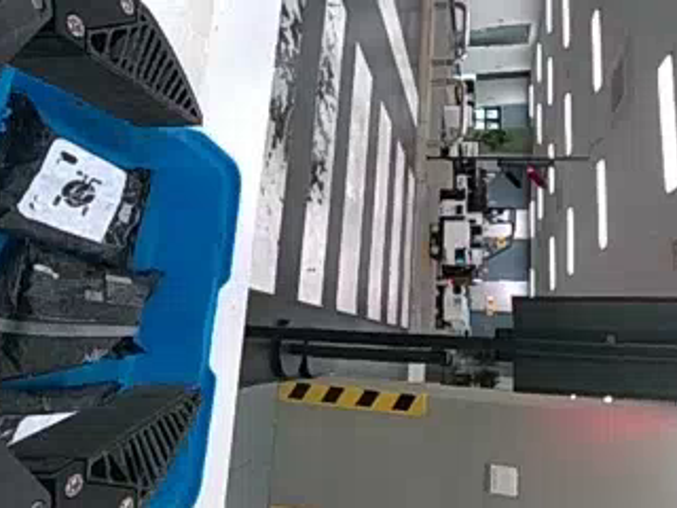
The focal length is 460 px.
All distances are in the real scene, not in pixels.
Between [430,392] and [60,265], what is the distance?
7.448 feet

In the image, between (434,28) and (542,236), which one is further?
(542,236)

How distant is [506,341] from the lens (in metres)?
1.493

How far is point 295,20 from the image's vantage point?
2.604 meters

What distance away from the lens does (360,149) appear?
3.926 m

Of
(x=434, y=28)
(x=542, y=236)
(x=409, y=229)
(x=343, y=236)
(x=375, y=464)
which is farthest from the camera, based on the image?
(x=542, y=236)

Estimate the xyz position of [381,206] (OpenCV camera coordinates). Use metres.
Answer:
(0.456, -0.493, 4.740)

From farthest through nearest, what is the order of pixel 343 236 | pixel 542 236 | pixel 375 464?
pixel 542 236, pixel 343 236, pixel 375 464

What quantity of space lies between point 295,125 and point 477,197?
311.62 inches

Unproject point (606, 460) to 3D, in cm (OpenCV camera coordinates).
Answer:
(119.1, 92.0, 195.7)

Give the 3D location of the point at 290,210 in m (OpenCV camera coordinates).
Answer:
(-0.263, -0.245, 2.620)

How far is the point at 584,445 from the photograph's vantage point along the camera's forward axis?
1.994m

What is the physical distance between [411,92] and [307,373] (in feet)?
16.402

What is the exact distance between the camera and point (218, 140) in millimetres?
566

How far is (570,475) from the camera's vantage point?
1.988 m

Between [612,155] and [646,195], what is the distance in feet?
5.278

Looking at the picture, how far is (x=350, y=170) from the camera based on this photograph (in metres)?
3.670

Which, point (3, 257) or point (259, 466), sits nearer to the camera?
point (3, 257)

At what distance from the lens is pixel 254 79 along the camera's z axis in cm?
64.4

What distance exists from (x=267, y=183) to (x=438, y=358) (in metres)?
1.242

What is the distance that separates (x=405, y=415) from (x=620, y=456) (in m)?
0.976

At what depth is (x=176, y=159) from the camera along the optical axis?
42.3 centimetres

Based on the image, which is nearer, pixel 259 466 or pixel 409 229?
pixel 259 466
